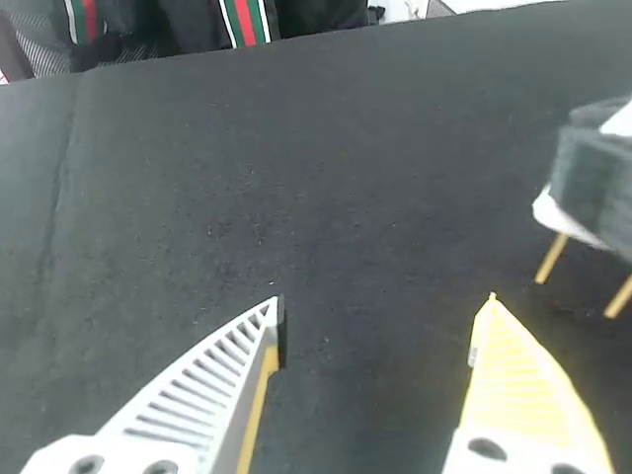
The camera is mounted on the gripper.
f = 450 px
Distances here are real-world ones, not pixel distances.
Input: need distance the point at (626, 158) to the point at (173, 39)
Output: Roughly 521 mm.
Input: What's the distance between the point at (70, 103) and the point at (455, 315)?
Output: Roughly 316 mm.
Input: Range to the point at (626, 158)?
Output: Roughly 73 mm.
